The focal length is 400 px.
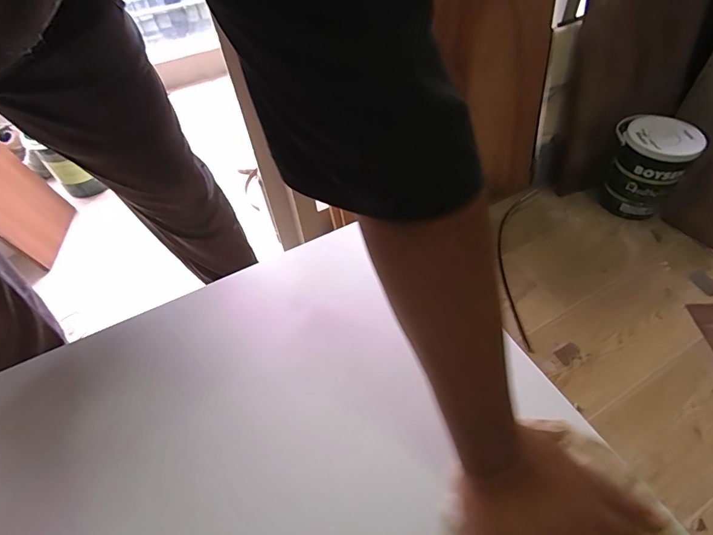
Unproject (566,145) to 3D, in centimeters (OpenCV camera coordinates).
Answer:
(59.6, -34.4, 111.3)

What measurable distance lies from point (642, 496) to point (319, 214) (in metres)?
0.786

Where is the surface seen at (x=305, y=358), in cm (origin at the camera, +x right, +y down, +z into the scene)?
(-6.0, 11.0, 48.2)

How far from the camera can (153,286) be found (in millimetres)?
1452

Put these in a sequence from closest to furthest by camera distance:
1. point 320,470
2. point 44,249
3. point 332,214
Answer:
point 320,470
point 332,214
point 44,249

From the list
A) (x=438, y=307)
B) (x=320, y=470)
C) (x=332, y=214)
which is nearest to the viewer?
(x=438, y=307)

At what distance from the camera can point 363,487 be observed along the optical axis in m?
0.423

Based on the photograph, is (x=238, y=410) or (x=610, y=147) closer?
(x=238, y=410)

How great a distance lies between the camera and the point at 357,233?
1.705 feet

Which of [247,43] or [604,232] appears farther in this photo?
[604,232]

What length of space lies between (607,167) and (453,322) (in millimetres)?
1029

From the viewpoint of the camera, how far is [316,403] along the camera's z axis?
462 mm

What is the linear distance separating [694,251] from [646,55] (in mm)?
508

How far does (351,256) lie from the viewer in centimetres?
51.6

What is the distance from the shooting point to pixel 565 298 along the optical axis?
92.8 centimetres

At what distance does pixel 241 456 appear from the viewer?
16.55 inches

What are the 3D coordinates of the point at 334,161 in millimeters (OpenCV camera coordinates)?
(-14, -67, 256)

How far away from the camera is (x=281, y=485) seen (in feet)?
1.365

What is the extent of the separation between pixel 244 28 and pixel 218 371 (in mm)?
356

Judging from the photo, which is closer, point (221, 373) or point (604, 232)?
point (221, 373)

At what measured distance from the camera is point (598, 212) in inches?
43.01

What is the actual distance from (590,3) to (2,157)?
1.542 meters

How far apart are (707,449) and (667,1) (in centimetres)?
98.6
